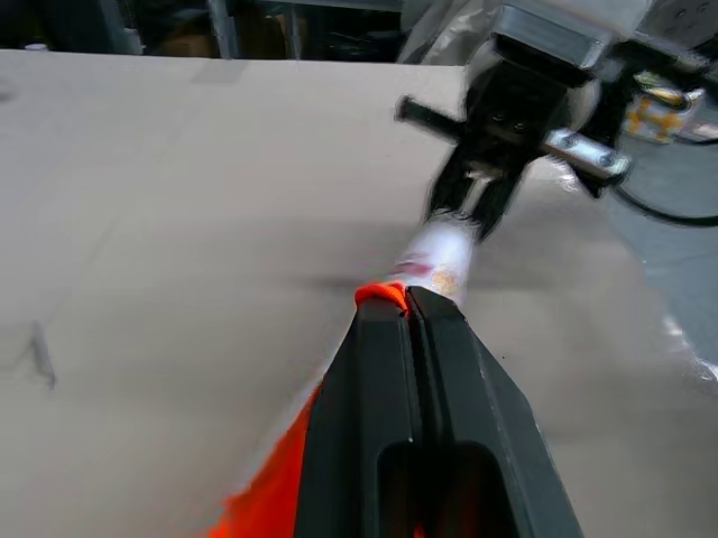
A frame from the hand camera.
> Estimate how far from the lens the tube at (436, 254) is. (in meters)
Approximately 0.170 m
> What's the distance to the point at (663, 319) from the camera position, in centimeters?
Approximately 27.4 cm
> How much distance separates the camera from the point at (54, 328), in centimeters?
Approximately 25.6 cm
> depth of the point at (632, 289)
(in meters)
Approximately 0.292 m
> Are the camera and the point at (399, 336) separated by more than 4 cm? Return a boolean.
True
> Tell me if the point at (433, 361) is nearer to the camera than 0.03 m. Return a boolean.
False
